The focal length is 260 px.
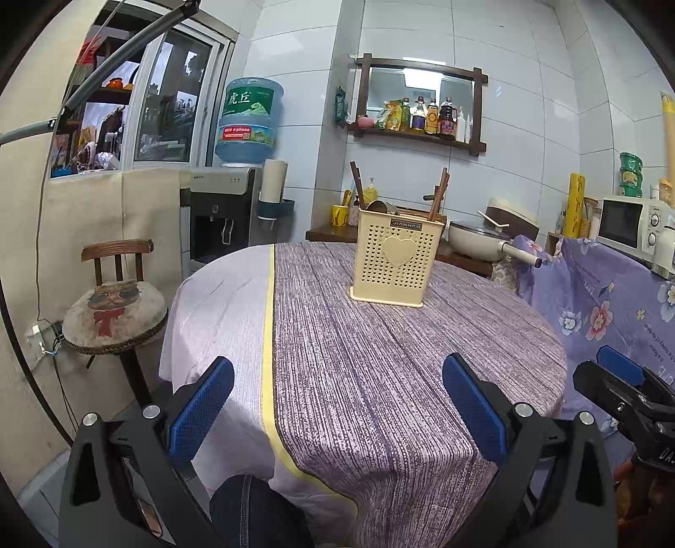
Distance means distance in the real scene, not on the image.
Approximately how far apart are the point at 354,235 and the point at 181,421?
108.1 centimetres

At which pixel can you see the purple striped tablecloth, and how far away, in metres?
(380, 358), 0.293 metres

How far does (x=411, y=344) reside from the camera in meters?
0.328

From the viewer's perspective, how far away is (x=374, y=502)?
18.3 centimetres

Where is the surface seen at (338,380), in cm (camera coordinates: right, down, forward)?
(0.1, 9.9, 24.9)

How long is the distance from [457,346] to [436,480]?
0.204 metres

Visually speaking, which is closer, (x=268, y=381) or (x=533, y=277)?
(x=268, y=381)

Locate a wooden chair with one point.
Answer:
(114, 304)

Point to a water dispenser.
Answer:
(224, 219)

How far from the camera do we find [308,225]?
1.135 metres

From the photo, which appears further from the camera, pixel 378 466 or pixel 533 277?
pixel 533 277

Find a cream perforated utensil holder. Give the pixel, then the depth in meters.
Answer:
(395, 262), 0.420 meters

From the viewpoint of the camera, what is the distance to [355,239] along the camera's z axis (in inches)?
40.53

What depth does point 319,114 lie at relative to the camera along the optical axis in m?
0.960

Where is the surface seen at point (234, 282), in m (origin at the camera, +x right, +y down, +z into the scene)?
(-0.188, -0.001, 0.444)

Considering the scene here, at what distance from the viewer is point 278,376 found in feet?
0.796

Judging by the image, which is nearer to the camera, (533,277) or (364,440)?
(364,440)

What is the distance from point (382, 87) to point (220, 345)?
61.41 inches

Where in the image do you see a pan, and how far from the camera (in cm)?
(477, 245), 89.3 cm

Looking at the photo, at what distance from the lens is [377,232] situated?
402mm

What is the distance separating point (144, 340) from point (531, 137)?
1905 millimetres

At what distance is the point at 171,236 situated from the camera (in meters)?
0.911
